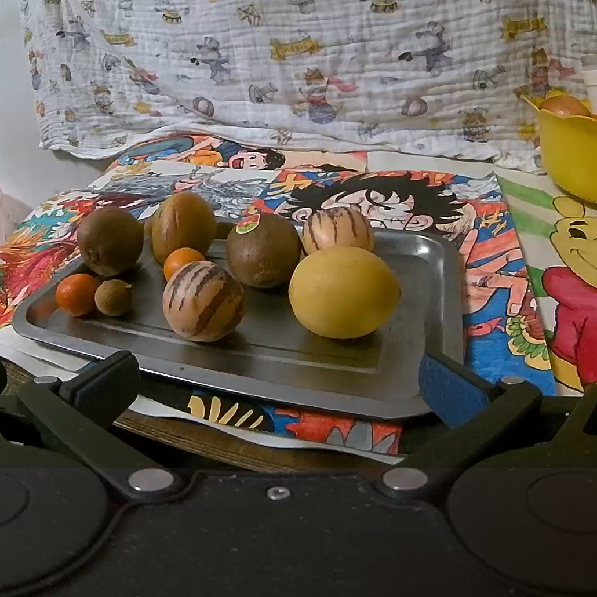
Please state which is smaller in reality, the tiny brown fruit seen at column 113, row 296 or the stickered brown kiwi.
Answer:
tiny brown fruit
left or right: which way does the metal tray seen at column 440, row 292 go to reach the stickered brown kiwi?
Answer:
left
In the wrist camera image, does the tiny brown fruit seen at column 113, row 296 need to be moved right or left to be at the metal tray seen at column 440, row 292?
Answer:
right
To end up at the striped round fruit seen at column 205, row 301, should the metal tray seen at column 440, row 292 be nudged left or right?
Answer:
left
